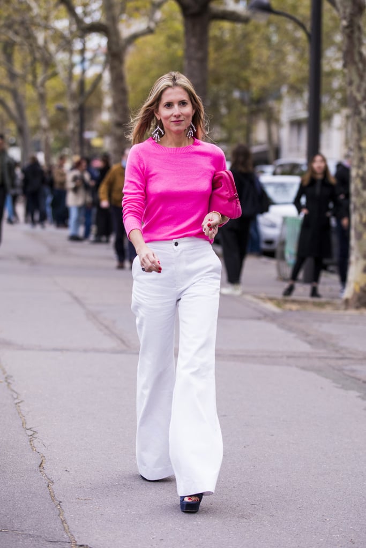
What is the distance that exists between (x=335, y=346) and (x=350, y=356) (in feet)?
1.50

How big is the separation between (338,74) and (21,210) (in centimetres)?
1522

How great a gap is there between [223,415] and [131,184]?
217cm

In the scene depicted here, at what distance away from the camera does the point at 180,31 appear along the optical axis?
40250mm

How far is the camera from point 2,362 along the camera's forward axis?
7.18 m

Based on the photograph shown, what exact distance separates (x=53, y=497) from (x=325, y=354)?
4.33m

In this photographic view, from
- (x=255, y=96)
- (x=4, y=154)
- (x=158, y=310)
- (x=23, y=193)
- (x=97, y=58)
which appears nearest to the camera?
(x=158, y=310)

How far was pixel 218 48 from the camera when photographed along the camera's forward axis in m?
44.5

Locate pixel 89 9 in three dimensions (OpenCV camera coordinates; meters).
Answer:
(-2.76, -7.82, 27.20)

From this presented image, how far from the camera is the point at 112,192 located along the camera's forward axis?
47.8 feet

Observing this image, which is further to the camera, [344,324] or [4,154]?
[4,154]

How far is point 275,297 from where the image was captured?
11.6 m

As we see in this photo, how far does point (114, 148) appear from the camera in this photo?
2114cm

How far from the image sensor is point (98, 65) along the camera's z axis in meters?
42.5

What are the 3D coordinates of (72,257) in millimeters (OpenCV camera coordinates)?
(-1996, -294, 16547)

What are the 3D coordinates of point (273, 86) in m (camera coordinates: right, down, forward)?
(4.37, -9.04, 44.41)

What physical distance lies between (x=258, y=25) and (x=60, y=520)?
3714 cm

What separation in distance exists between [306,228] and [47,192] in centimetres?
1759

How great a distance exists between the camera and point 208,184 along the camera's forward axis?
415cm

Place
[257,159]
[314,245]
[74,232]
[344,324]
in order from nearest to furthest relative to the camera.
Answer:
[344,324], [314,245], [74,232], [257,159]

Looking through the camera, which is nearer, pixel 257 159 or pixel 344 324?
pixel 344 324

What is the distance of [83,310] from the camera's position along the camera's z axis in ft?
32.6

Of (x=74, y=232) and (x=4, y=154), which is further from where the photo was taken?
(x=74, y=232)
